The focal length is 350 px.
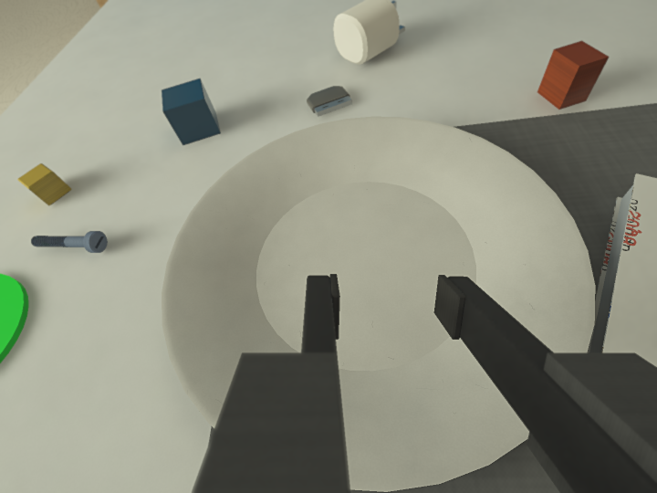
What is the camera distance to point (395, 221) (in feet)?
0.704

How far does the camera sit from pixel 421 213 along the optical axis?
216 mm

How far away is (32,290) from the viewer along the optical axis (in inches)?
9.02

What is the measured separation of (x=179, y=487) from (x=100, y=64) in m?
0.462

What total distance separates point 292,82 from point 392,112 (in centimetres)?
11.0

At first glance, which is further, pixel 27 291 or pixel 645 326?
pixel 27 291

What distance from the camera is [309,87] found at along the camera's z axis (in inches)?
12.69

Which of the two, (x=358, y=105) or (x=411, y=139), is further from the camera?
(x=358, y=105)

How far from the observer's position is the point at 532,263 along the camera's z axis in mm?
176

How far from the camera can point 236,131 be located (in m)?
0.298

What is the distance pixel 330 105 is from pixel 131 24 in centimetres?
37.1

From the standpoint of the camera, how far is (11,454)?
172 millimetres

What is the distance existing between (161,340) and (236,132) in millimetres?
183

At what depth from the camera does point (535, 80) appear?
11.13 inches

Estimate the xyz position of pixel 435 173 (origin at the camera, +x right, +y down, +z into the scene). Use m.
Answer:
(0.070, -0.047, 0.225)

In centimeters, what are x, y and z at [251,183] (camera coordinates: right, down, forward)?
(-5.2, -4.3, 23.5)

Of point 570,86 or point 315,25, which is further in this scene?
point 315,25
